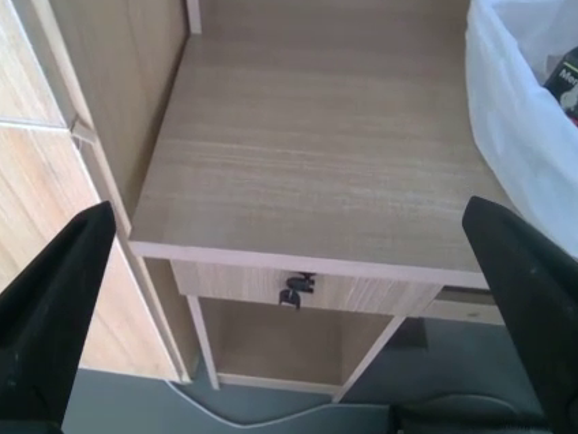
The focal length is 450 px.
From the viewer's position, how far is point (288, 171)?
1.541 feet

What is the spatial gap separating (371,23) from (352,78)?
125mm

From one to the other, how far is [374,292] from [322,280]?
0.066m

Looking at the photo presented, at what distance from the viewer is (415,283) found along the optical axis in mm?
482

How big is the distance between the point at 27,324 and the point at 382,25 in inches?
25.58

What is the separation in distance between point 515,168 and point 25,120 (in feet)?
1.413

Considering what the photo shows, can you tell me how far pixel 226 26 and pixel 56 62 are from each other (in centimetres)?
35.0

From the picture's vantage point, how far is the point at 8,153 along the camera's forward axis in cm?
36.0

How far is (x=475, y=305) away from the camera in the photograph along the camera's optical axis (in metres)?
0.520

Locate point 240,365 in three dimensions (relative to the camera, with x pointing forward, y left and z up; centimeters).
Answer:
(92.6, 10.1, -31.1)

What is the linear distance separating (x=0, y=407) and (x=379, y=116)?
1.670ft

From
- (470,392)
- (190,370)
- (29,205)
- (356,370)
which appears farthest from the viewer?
(470,392)

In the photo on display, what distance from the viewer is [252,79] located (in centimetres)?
54.9

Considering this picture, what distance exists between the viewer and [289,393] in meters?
1.025

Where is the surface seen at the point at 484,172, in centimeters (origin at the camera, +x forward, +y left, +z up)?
(49.7, -20.5, 4.6)

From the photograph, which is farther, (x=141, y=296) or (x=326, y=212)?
(x=141, y=296)

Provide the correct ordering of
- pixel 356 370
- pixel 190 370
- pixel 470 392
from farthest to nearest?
pixel 470 392, pixel 190 370, pixel 356 370

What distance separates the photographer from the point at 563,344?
0.093m

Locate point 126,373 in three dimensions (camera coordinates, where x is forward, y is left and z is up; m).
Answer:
(0.985, 0.372, -0.358)

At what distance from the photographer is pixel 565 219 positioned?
1.344ft

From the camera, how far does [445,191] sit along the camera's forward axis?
0.475 meters

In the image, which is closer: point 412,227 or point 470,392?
point 412,227
